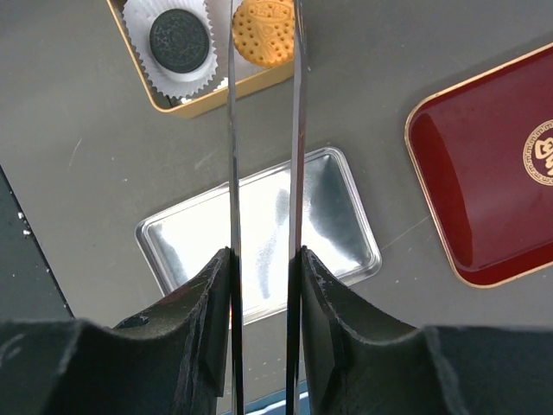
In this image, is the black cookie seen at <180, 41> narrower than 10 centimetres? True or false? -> True.
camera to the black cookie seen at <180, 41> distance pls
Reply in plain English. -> Seen from the camera, the black cookie seen at <180, 41> lies at a depth of 26.0 centimetres.
